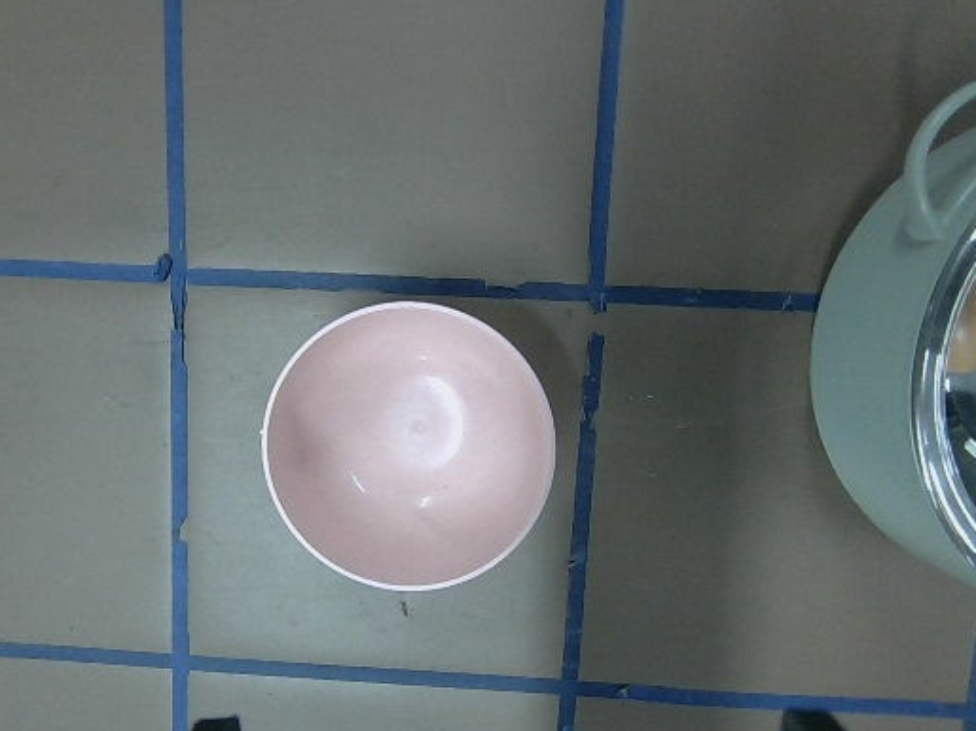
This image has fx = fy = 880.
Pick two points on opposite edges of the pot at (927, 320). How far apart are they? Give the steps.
Real span ≈ 20.7 cm
Opposite edges: (924, 120), (924, 559)
Span in the image = 559 - 120 = 439 px
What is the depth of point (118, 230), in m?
0.502
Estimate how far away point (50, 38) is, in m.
0.486
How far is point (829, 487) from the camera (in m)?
0.503
